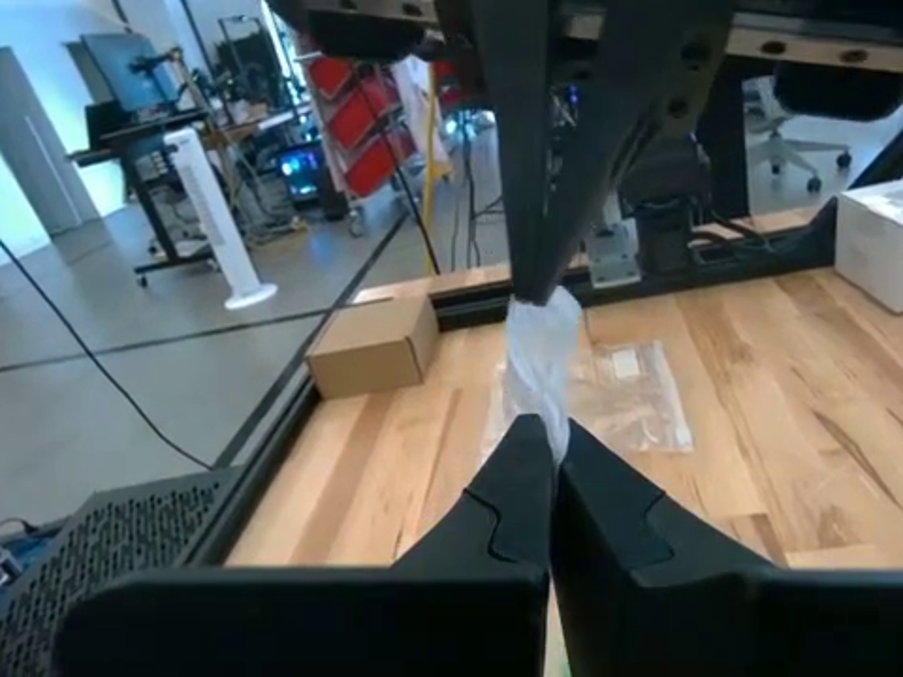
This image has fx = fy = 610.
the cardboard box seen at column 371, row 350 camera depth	0.572 m
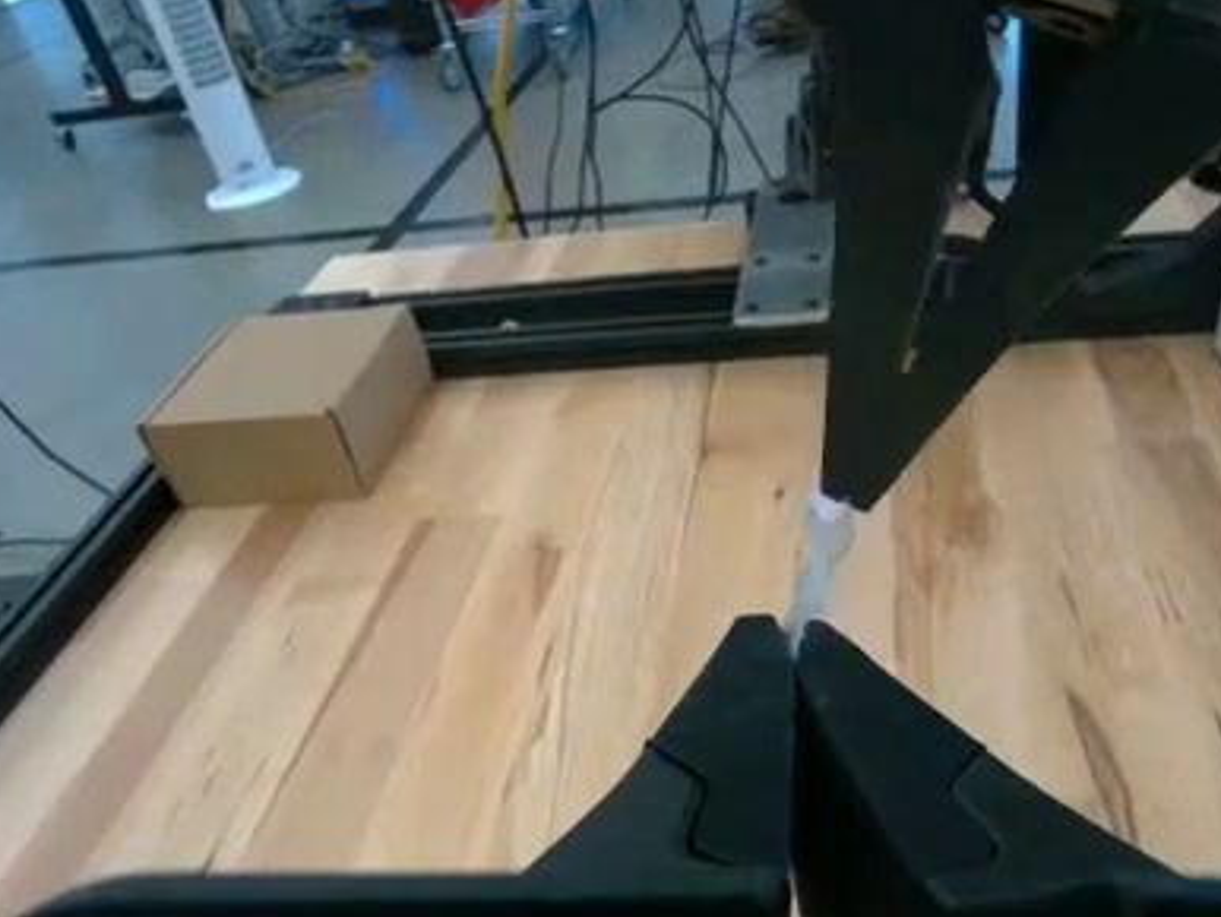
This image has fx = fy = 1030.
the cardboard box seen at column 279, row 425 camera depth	0.482 m
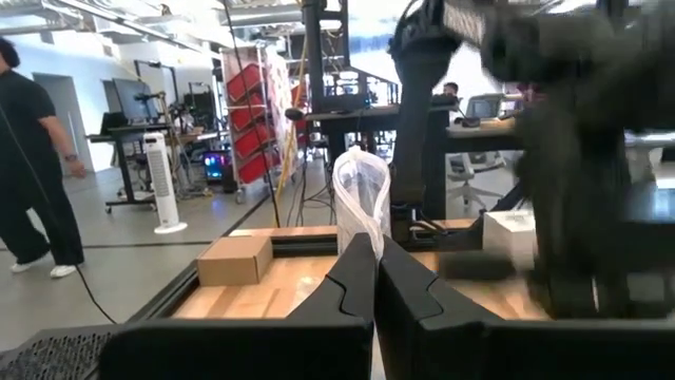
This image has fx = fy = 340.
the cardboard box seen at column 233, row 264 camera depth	0.580 m
